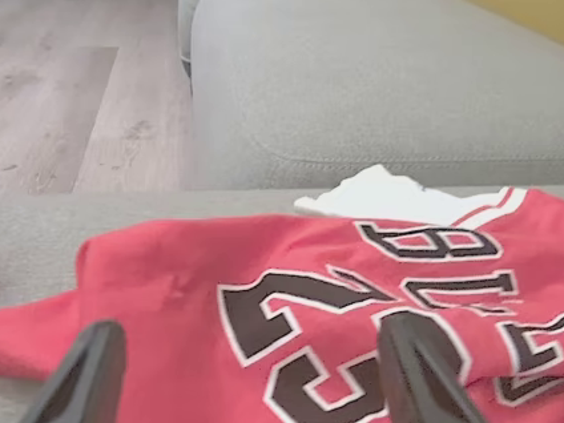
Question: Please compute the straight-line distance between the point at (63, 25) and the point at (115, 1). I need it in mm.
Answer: 594

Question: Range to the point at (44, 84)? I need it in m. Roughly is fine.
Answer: 1.95

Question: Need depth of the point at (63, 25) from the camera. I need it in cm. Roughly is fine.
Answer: 266

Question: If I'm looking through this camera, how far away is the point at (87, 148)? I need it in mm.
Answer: 1519

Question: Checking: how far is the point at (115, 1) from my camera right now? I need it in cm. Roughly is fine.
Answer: 319

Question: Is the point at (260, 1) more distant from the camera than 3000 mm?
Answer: no

